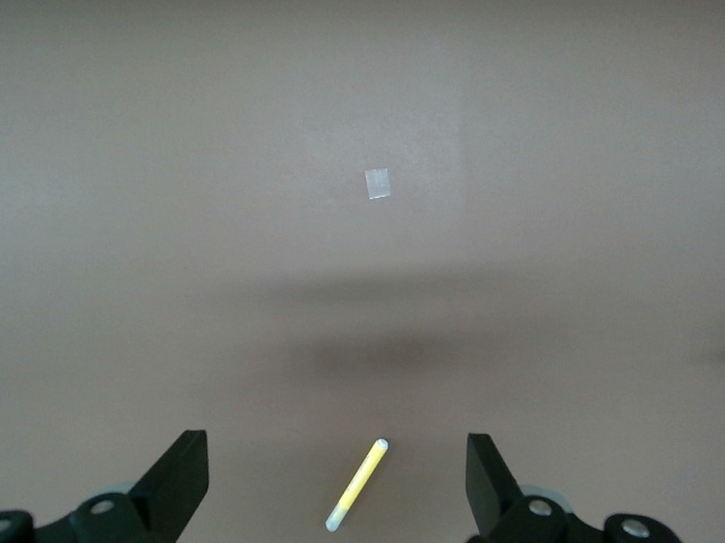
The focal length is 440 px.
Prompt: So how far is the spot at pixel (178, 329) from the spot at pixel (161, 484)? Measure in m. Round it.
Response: 0.42

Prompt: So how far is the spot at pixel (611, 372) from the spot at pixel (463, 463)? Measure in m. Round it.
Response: 0.20

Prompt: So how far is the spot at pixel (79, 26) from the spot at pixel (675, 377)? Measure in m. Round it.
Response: 0.75

